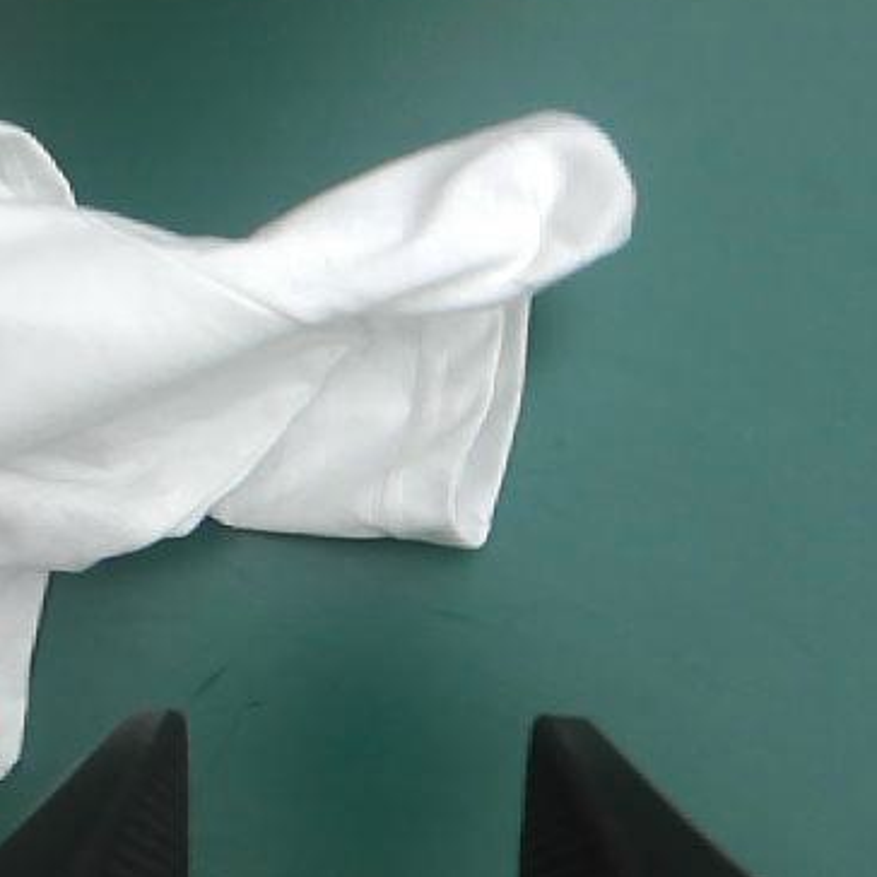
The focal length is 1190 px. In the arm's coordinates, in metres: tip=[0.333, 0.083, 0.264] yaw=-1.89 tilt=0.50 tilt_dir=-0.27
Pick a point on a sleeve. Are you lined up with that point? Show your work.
Sleeve: pixel (418, 425)
Spot straight below the gripper: (363, 711)
Offset right in the image ≈ 0.014 m
Offset up in the image ≈ 0.075 m
Image right, in the arm's axes = (cos(yaw), sin(yaw)) = (cos(-1.89), sin(-1.89)) = (-0.314, -0.949)
Image up, in the arm's axes = (-sin(yaw), cos(yaw)) = (0.949, -0.314)
Move = offset right × image right + offset up × image up = 0.014 × (-0.314, -0.949) + 0.075 × (0.949, -0.314) = (0.067, -0.037) m
Goal = tip + move = (0.333, 0.083) + (0.067, -0.037) = (0.400, 0.046) m
Distance to move = √(0.067² + (-0.037)²) = 0.077 m
Lined up (within 0.02 m)? 0.077 ≥ 0.02, so no
